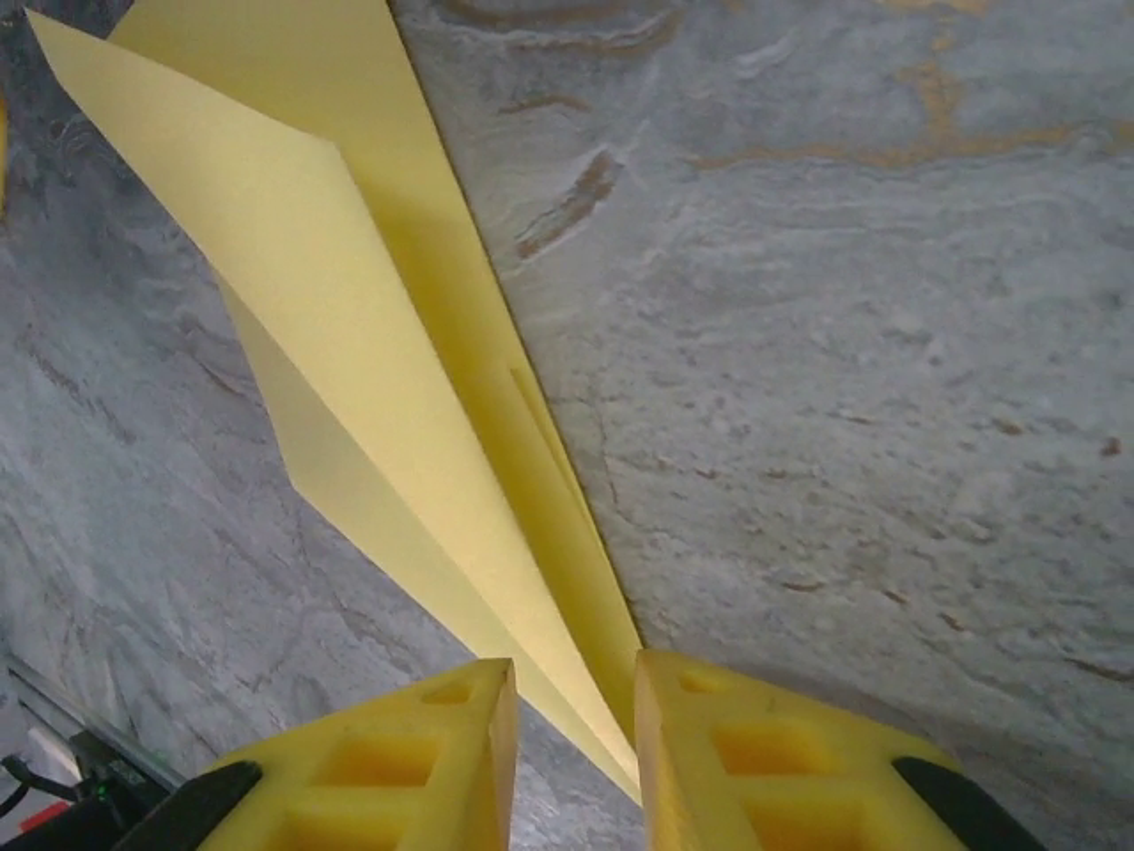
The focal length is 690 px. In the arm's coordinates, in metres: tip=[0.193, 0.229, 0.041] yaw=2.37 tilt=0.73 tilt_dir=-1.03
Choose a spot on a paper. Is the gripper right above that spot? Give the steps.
Paper: at (466, 470)
Going straight down, the gripper lands at: (684, 607)
Error right in the image ≈ -0.035 m
Error up in the image ≈ 0.020 m
Image right, in the arm's axes = (cos(yaw), sin(yaw)) = (cos(2.37), sin(2.37)) = (-0.717, 0.697)
Image up, in the arm's axes = (-sin(yaw), cos(yaw)) = (-0.697, -0.717)
Move = error right × image right + error up × image up = -0.035 × (-0.717, 0.697) + 0.020 × (-0.697, -0.717) = (0.011, -0.039) m
Goal = tip + move = (0.193, 0.229) + (0.011, -0.039) = (0.204, 0.190) m
Length of the move = √(0.011² + (-0.039)²) = 0.041 m
Lined up (within 0.02 m)? 0.041 ≥ 0.02, so no
